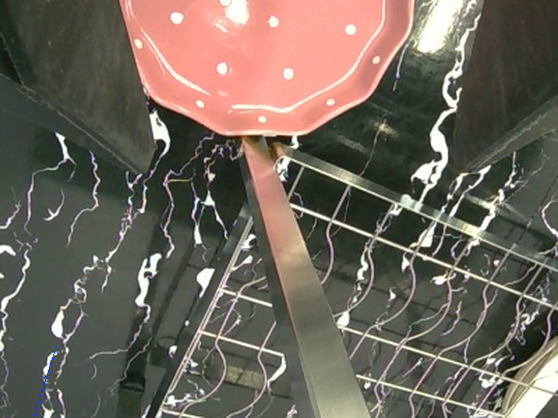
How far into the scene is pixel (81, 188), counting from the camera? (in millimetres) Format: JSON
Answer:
{"answer_mm": 411}
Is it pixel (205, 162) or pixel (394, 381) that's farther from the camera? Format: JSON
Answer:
{"answer": "pixel (394, 381)"}
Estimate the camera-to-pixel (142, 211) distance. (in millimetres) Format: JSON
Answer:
{"answer_mm": 425}
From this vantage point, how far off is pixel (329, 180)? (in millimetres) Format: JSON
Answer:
{"answer_mm": 437}
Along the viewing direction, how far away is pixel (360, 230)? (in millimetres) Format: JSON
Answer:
{"answer_mm": 416}
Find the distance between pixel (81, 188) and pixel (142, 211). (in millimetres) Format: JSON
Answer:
{"answer_mm": 47}
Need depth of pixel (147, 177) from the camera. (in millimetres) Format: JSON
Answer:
{"answer_mm": 415}
